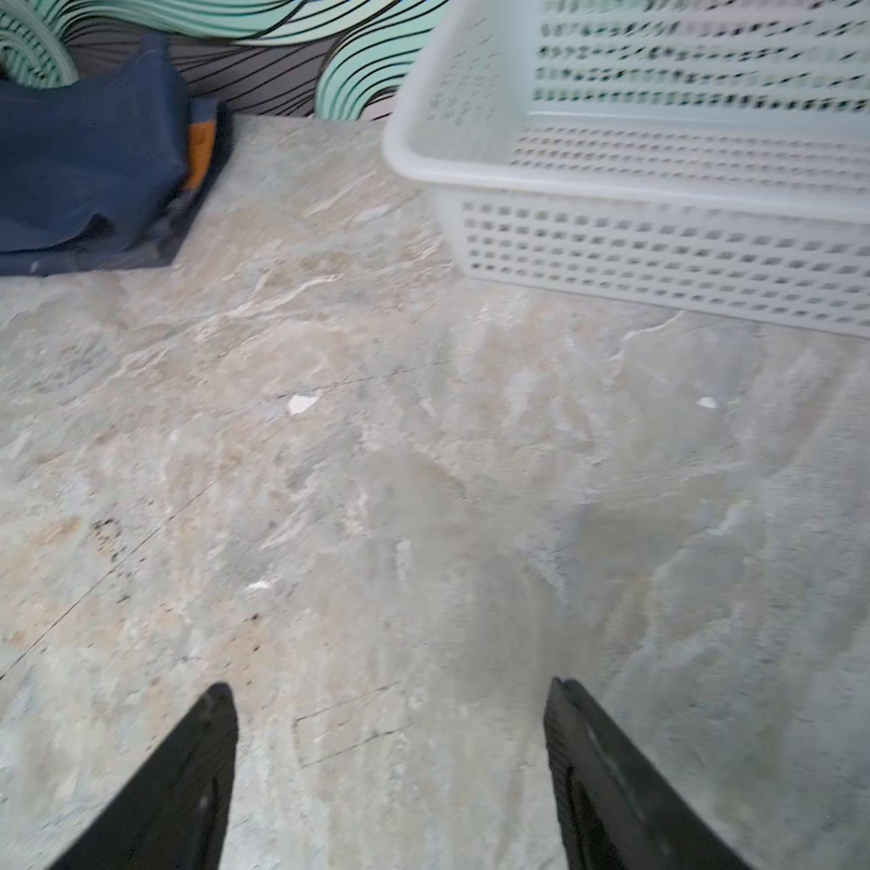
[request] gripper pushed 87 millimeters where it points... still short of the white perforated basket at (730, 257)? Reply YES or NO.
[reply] YES
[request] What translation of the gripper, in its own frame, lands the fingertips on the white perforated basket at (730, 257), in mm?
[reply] right by 181 millimeters, up by 51 millimeters, forward by 203 millimeters
